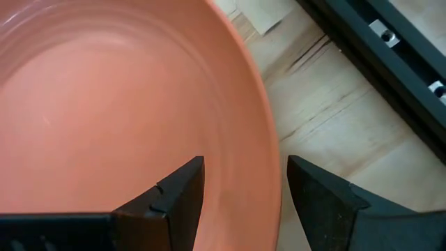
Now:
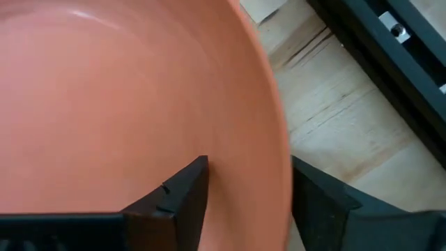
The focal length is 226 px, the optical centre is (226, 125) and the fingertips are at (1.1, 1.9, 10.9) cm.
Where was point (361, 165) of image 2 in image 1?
[361, 160]
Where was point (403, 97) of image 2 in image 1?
[397, 96]
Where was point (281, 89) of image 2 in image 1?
[282, 93]
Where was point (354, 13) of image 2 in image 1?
[347, 23]
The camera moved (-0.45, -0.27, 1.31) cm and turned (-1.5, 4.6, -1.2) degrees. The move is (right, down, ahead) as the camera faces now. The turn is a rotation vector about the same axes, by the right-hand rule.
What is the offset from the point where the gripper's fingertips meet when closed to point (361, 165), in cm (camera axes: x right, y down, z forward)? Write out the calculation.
Same point in image 1: (361, 160)
Lens distortion: small
With the camera's turn undone = (361, 160) rotated by (1.5, -4.6, 1.2) degrees = (336, 155)
Shift in x = 336 - 361 = -25 px
Pixels from centre = 336 - 226 = 110 px
Depth = (focal length * move right - pixels from centre * move ahead) / shift = (226 * (-0.45) - 110 * 1.31) / (-25) = (-101.7 - 144.1) / (-25) = -245.8 / (-25) = 9.8 cm
Right of the camera = (x - centre x) * depth / focal length = (361 - 226) * 9.8 / 226 = 5.9 cm
Down from the camera = (y - centre y) * depth / focal length = (165 - 125) * 9.8 / 226 = 1.7 cm
From the fingertips = (right, down, depth) - fingertips = (5.9, 1.7, 9.8) - (1.1, 1.9, 10.9) = (4.8, -0.2, -1.1) cm
If I closed now, would that point be between the fingertips? maybe
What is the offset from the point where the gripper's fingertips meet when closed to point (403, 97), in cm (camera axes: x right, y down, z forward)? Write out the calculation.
Same point in image 1: (397, 96)
Lens distortion: small
With the camera's turn undone = (397, 96) rotated by (1.5, -4.6, 1.2) degrees = (371, 95)
Shift in x = 371 - 403 = -32 px
Pixels from centre = 371 - 226 = 145 px
Depth = (focal length * move right - pixels from centre * move ahead) / shift = (226 * (-0.45) - 145 * 1.31) / (-32) = (-101.7 - 189.95) / (-32) = -291.65 / (-32) = 9.1 cm
Right of the camera = (x - centre x) * depth / focal length = (403 - 226) * 9.1 / 226 = 7.1 cm
Down from the camera = (y - centre y) * depth / focal length = (97 - 125) * 9.1 / 226 = -1.1 cm
From the fingertips = (right, down, depth) - fingertips = (7.1, -1.1, 9.1) - (1.1, 1.9, 10.9) = (6.0, -3.0, -1.8) cm
If I closed now, would that point be between the fingertips? no
